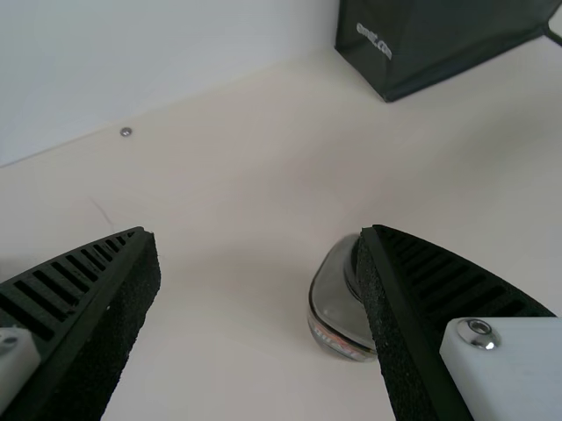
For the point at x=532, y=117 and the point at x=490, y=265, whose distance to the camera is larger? the point at x=532, y=117
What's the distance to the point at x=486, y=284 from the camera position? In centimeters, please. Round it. approximately 8cm
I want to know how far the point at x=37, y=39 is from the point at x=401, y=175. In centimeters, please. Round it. approximately 40cm
